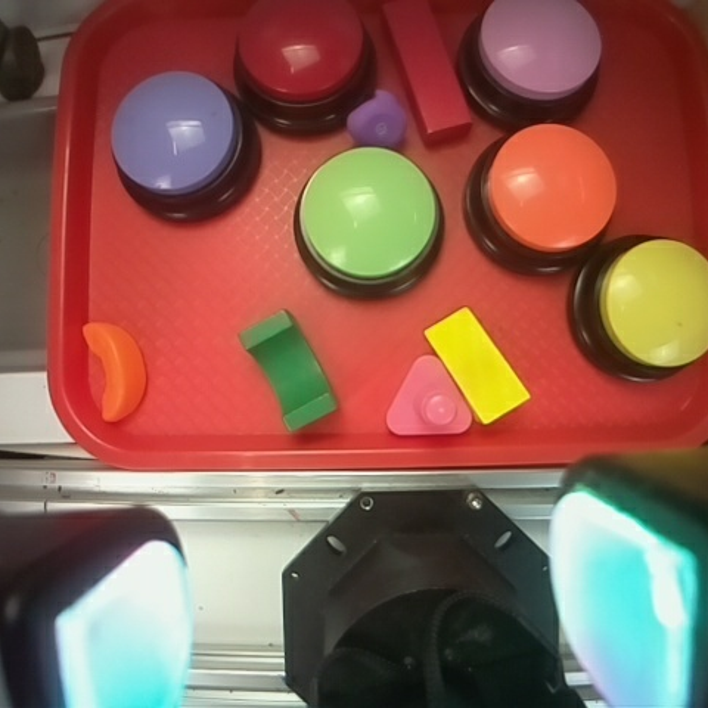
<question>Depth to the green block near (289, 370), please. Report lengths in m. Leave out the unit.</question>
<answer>0.262</answer>
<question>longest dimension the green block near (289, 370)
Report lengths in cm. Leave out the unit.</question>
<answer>5.9</answer>
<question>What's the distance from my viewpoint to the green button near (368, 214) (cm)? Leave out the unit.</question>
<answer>25.4</answer>
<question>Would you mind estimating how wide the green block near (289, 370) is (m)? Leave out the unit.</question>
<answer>0.028</answer>
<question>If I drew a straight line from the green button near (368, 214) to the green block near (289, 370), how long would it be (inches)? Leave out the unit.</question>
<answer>3.6</answer>
